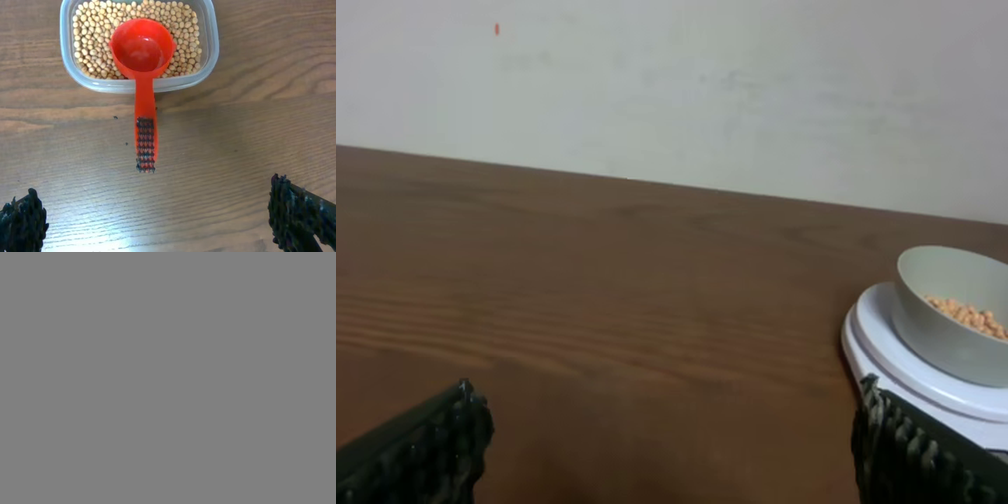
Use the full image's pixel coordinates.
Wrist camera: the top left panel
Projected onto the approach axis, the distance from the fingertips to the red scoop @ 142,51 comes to 176 millimeters.
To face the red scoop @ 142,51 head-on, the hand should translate 8 millimeters to the left and 42 millimeters up.
